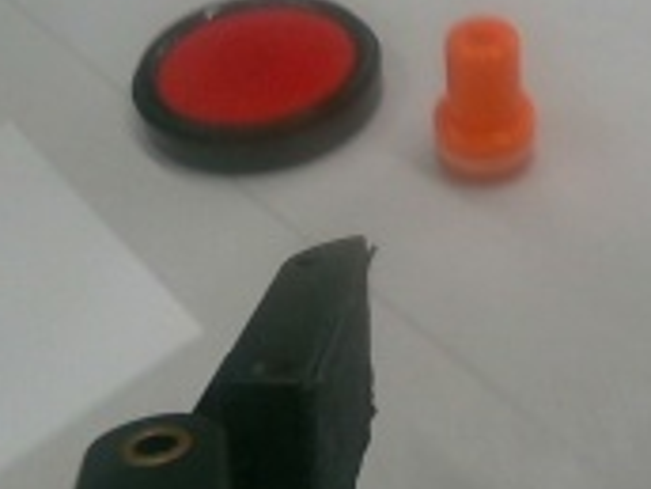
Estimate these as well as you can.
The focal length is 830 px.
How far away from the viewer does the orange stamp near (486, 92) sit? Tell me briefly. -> 7.7 inches.
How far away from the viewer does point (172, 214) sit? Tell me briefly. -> 8.7 inches.
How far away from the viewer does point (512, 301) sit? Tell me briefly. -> 7.2 inches.
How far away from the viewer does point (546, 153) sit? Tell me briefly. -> 8.4 inches.
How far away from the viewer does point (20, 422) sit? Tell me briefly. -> 7.3 inches.
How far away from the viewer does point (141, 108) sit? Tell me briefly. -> 9.2 inches.
